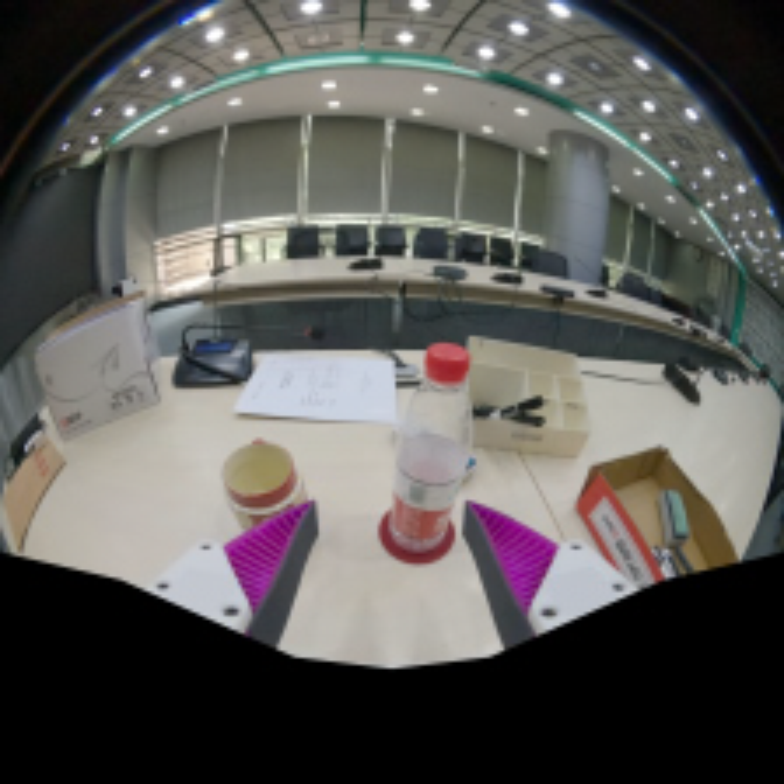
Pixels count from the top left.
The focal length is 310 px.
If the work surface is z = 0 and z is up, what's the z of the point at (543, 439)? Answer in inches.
1.2 inches.
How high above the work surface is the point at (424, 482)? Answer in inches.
5.2 inches.
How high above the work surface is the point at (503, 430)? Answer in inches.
1.5 inches.
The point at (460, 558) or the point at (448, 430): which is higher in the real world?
The point at (448, 430).
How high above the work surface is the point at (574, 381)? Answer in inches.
3.7 inches.
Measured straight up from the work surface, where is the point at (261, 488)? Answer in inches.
3.7 inches.
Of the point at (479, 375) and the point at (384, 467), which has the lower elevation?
The point at (384, 467).
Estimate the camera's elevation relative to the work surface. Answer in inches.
12.5 inches.
